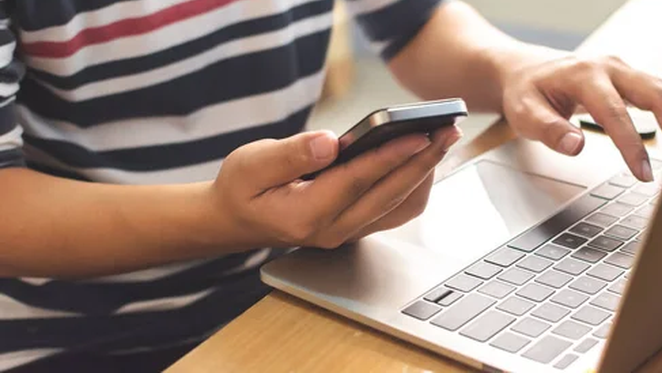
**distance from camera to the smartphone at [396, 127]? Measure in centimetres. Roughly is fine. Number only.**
111

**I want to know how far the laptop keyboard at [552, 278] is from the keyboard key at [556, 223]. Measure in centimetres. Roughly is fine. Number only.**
9

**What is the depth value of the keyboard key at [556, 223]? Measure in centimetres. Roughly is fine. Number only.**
126

